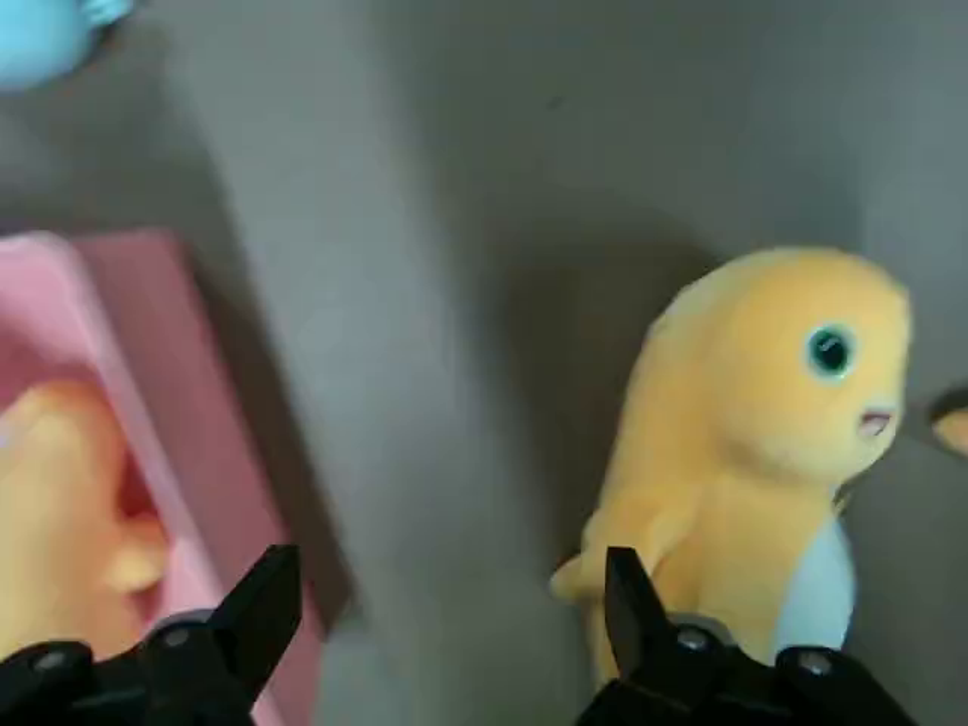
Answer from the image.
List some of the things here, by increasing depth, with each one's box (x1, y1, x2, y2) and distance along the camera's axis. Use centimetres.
1. yellow plush toy: [0, 383, 166, 659]; 22.6 cm
2. yellow plush toy: [552, 248, 911, 682]; 23.8 cm
3. pink plastic bin: [0, 231, 321, 726]; 24.6 cm

